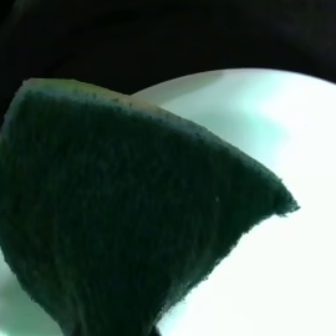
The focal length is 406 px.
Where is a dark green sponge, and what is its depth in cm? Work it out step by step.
Pixel: (112, 236)
Endpoints: (16, 275), (189, 121)
Apparent size = √((189 - 16)² + (275 - 121)²) = 232 px
Actual size ≈ 4.9 cm
Distance from the camera = focal length × actual size / apparent size = 406 × 4.9 / 232 = 8.6 cm
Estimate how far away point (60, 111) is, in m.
0.081
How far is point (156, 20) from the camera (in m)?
0.135
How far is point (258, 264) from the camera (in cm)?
15.7
